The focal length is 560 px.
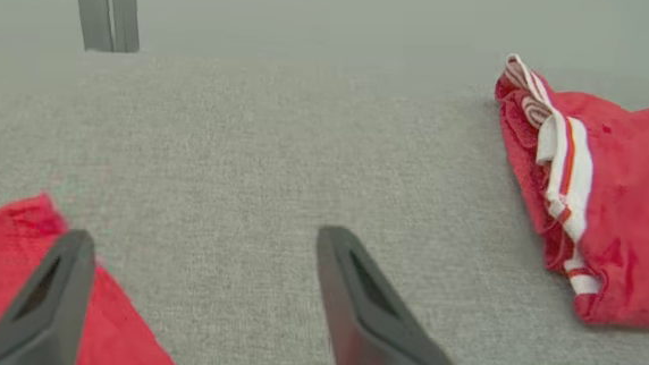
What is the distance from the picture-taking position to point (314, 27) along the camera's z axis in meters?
0.726

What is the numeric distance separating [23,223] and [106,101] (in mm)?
139

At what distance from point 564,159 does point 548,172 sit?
0.056ft

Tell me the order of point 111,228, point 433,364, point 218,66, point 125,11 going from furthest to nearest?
point 125,11, point 218,66, point 111,228, point 433,364

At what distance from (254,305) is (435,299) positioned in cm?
7.4

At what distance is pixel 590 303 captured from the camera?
0.800ft

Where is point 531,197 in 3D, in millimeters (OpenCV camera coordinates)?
(95, 8, 297)

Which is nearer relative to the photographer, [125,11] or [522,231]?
[522,231]

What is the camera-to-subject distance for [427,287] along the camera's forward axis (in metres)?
0.248

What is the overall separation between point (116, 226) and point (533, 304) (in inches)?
7.02

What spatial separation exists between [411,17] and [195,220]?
1.810 feet

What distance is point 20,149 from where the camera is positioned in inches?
10.92

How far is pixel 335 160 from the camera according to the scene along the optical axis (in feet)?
1.025

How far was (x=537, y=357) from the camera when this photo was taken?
230 millimetres

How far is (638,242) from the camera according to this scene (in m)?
0.258

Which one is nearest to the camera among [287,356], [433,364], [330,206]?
[433,364]

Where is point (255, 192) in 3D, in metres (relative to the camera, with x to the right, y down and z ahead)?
(-0.034, 0.005, 0.279)

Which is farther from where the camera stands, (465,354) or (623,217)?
(623,217)

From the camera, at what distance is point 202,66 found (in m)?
0.399

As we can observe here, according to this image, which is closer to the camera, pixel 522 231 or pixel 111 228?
pixel 111 228

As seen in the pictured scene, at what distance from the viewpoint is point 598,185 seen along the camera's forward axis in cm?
27.0

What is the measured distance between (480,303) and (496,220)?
57mm

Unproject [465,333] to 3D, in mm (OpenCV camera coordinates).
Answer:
(52, 59, 233)
